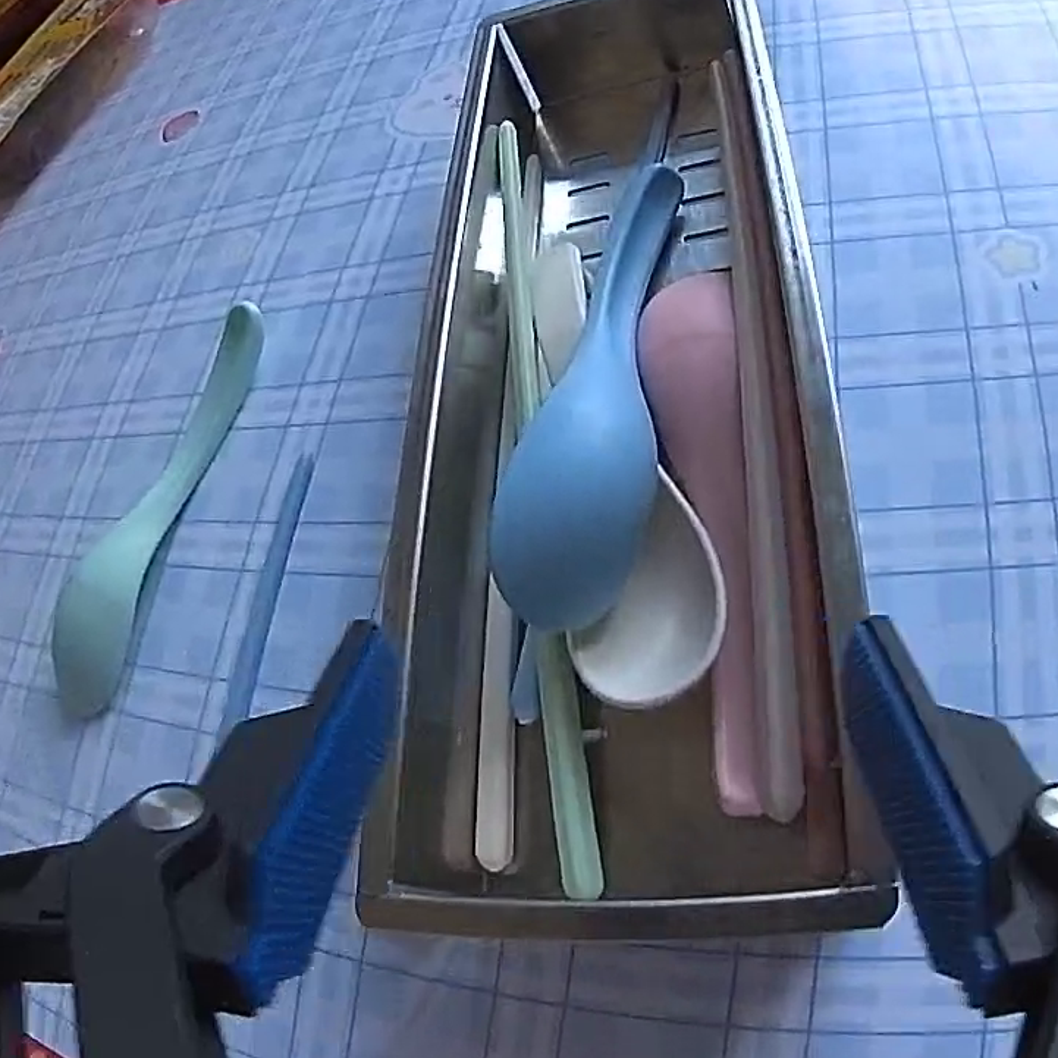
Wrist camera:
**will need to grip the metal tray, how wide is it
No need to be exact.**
roughly 95 mm

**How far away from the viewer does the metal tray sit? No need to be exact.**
roughly 318 mm

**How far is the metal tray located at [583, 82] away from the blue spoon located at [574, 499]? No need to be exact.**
roughly 193 mm

